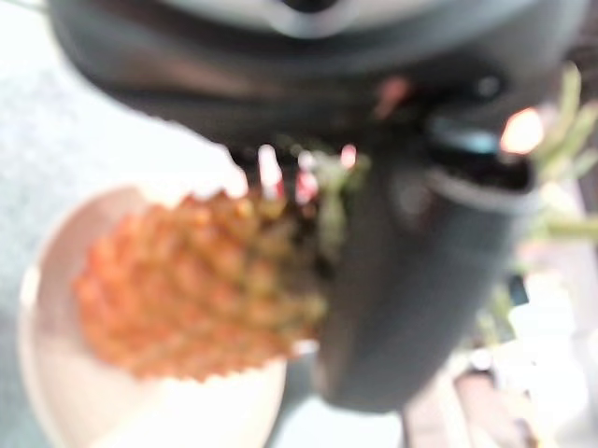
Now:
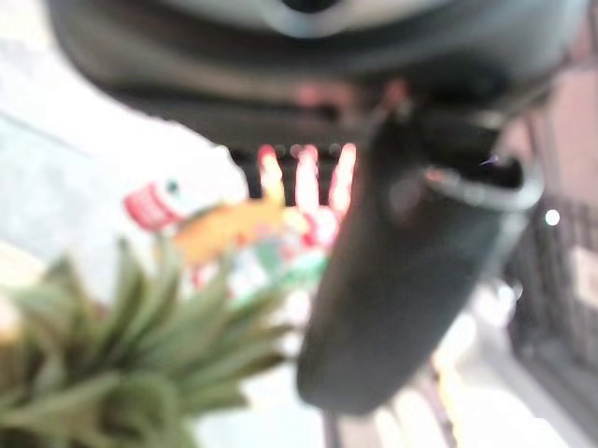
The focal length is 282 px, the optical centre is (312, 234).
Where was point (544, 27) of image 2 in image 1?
on the gripper
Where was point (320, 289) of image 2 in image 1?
moved
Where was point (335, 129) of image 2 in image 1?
on the gripper
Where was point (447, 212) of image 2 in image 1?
on the gripper
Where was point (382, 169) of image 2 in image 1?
on the gripper
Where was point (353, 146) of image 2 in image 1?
on the gripper
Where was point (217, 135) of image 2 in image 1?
on the gripper
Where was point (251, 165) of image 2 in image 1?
on the gripper
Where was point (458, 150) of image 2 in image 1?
on the gripper
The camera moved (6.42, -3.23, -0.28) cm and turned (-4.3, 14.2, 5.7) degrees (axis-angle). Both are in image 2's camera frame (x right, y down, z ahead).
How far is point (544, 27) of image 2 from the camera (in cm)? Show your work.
In image 1: it moves with the camera, so can't triangulate
Depth by eye: about 4.5 cm
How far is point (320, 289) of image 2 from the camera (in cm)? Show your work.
In image 1: it moved, so can't triangulate
Depth by eye: about 8.2 cm
